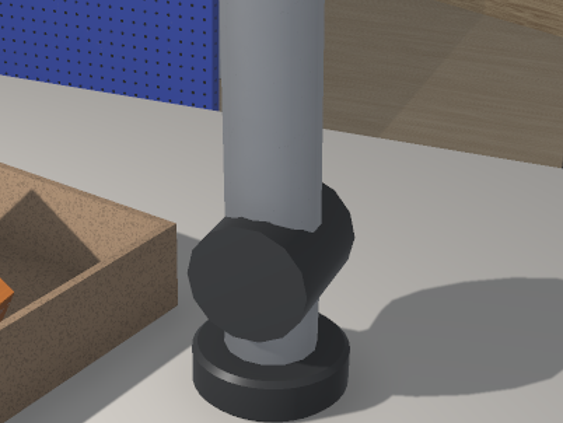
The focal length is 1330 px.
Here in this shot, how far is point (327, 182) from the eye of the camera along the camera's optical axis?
1285 mm

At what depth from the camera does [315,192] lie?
35.27 inches

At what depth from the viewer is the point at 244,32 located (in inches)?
32.80

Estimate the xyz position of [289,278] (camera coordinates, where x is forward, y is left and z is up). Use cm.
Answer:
(88.0, -0.5, -4.4)

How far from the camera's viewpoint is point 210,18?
245.1cm

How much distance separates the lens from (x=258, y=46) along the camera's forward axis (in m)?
0.834

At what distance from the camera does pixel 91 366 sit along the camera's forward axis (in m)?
0.992

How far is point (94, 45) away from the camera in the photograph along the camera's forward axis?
8.419ft

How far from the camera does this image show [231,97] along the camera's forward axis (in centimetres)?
85.9

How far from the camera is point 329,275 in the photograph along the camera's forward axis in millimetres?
925
